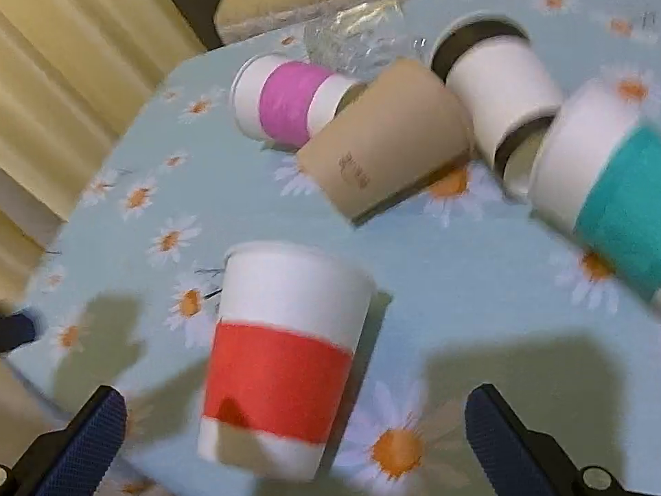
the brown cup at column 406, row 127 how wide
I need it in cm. 6 centimeters
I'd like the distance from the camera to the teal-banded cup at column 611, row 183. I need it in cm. 13 centimeters
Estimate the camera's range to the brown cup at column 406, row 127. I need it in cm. 21 centimeters
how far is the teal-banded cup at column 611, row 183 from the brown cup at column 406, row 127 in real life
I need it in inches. 4 inches
